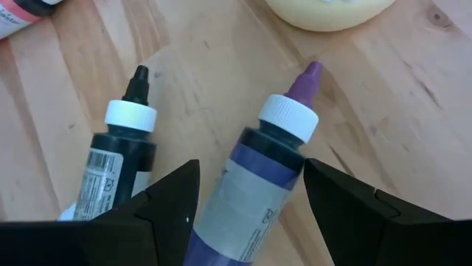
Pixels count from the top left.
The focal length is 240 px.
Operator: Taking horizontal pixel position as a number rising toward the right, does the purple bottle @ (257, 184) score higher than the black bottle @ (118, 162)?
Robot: yes
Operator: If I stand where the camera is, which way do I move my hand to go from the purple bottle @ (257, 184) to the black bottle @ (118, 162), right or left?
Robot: left
